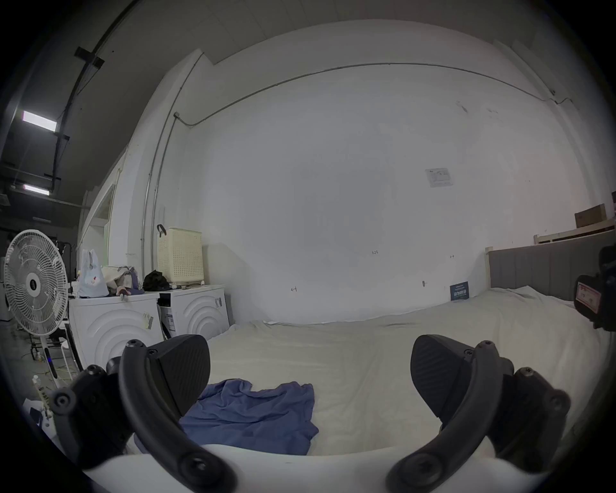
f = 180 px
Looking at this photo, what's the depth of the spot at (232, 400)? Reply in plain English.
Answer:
Measured from the camera, the spot at (232, 400) is 0.408 m away.
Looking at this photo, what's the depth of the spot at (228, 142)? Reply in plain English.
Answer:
Measured from the camera, the spot at (228, 142) is 1.757 m away.
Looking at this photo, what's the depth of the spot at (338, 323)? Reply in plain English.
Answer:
Measured from the camera, the spot at (338, 323) is 1.124 m away.
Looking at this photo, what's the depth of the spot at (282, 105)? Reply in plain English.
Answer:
Measured from the camera, the spot at (282, 105) is 1.624 m away.
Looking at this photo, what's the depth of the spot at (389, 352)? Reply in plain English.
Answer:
Measured from the camera, the spot at (389, 352) is 0.622 m away.
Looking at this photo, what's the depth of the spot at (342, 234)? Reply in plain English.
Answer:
Measured from the camera, the spot at (342, 234) is 1.343 m away.
